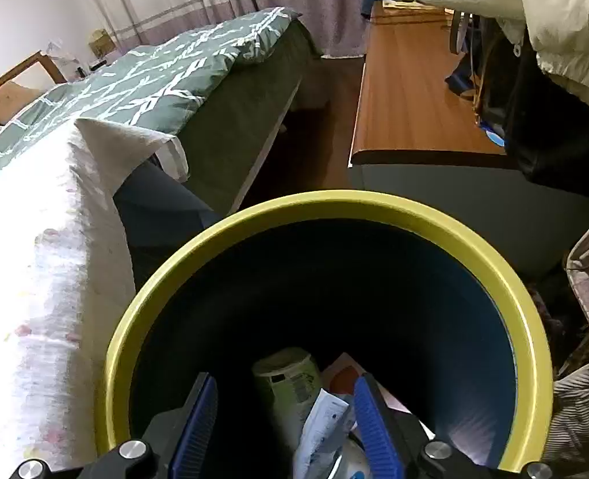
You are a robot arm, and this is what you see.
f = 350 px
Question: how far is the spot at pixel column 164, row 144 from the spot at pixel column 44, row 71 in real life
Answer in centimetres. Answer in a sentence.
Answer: Measured point to point, the spot at pixel column 44, row 71 and the spot at pixel column 164, row 144 are 296.4 centimetres apart.

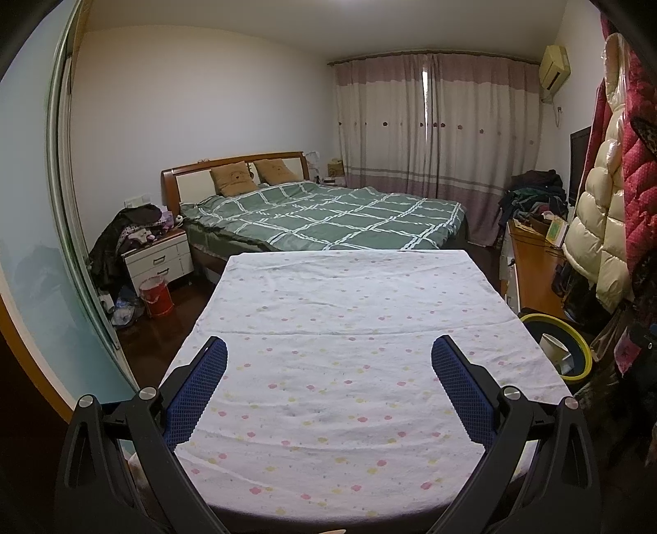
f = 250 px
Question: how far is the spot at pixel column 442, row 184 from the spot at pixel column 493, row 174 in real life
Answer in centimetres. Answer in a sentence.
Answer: Measured point to point, the spot at pixel column 493, row 174 and the spot at pixel column 442, row 184 are 70.8 centimetres apart.

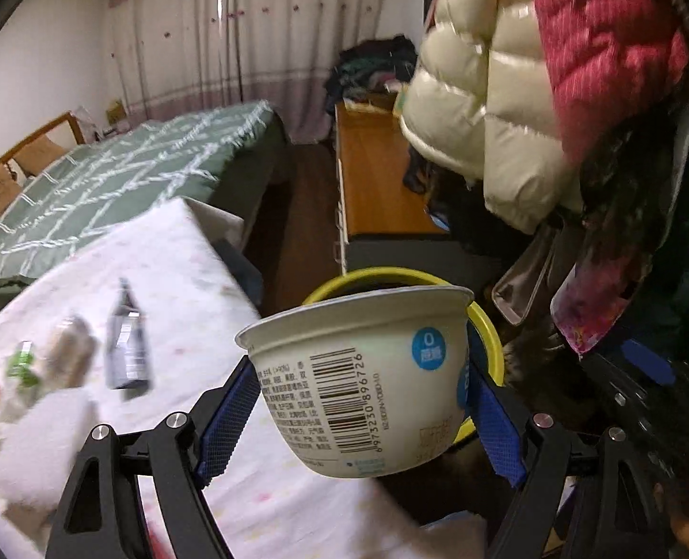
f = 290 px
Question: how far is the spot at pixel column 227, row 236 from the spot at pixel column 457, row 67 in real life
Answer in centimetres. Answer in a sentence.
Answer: Measured point to point, the spot at pixel column 457, row 67 and the spot at pixel column 227, row 236 are 46.1 centimetres apart.

